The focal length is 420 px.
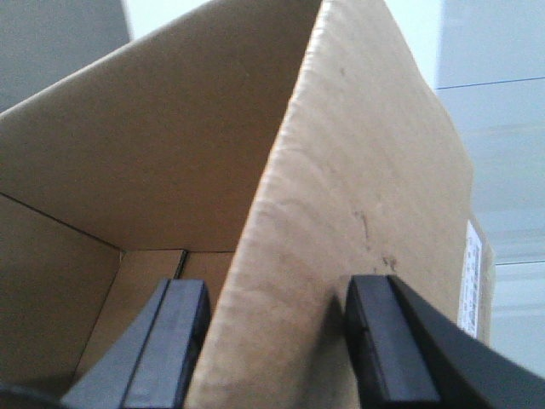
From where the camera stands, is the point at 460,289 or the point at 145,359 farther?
the point at 460,289

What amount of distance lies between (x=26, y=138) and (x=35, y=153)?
23 millimetres

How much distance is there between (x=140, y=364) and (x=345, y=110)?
0.085 m

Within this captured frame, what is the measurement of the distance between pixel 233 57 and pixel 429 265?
0.114 metres

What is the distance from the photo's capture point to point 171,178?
325mm

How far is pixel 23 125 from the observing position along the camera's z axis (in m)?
0.284

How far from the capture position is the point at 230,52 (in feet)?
0.541

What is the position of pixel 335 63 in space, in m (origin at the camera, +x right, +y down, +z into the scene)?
(0.018, -0.036, 0.121)

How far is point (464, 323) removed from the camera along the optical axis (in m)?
0.205

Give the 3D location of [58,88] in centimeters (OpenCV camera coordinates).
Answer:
(-12.1, -5.8, 24.3)

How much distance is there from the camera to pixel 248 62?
0.168m

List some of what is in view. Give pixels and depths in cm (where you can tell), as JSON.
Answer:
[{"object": "box", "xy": [365, 154], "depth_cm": 13.4}, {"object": "small white label", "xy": [473, 272]}]

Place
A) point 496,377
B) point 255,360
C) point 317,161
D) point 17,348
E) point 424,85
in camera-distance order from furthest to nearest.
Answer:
point 17,348
point 424,85
point 317,161
point 255,360
point 496,377

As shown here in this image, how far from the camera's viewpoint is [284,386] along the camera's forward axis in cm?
9.6

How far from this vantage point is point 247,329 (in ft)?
0.283

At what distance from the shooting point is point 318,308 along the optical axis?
0.105 metres

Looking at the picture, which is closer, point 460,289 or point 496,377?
point 496,377
